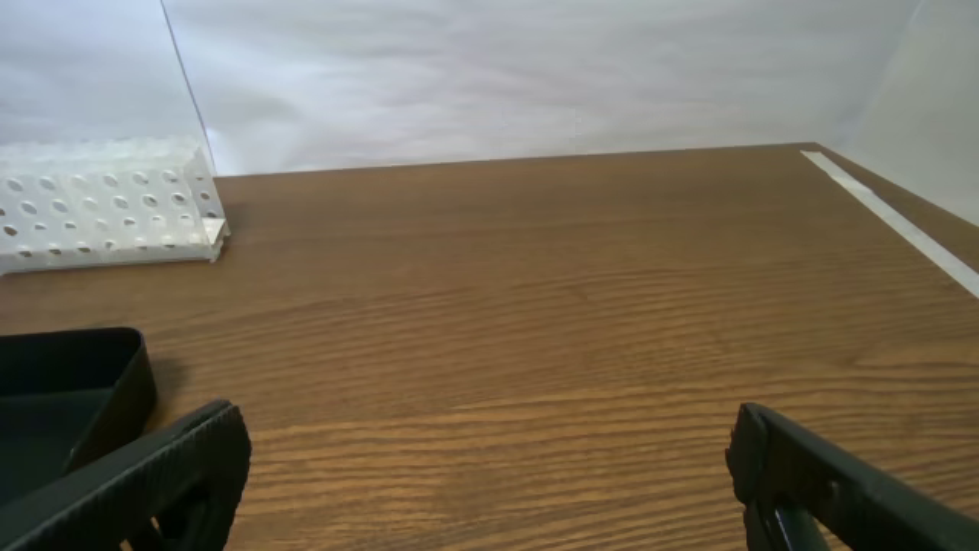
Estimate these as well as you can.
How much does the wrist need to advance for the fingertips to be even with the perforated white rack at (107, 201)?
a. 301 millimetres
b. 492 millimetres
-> a
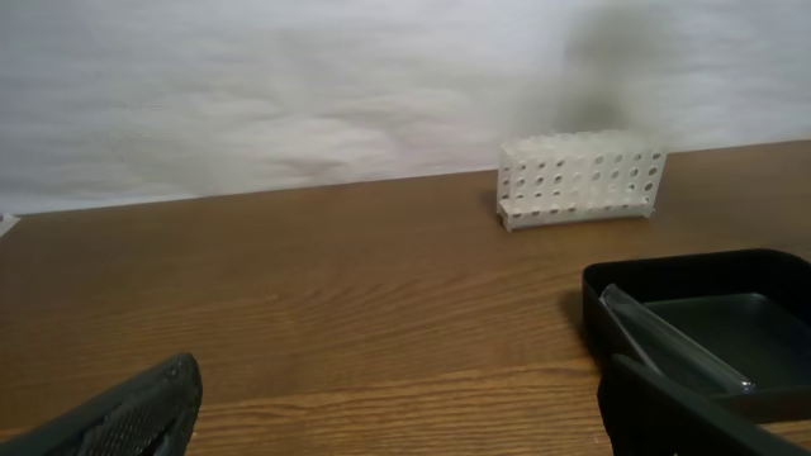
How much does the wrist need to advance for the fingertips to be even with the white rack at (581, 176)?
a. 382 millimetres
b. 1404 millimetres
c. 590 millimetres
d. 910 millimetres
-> a
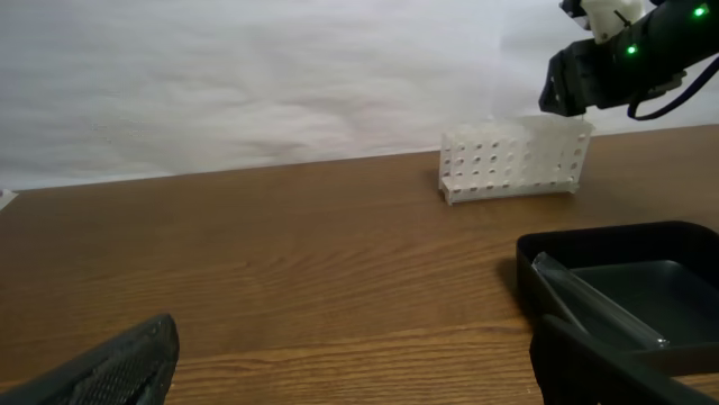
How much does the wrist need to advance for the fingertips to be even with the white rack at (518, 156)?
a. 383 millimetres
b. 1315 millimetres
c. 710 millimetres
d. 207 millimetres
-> a
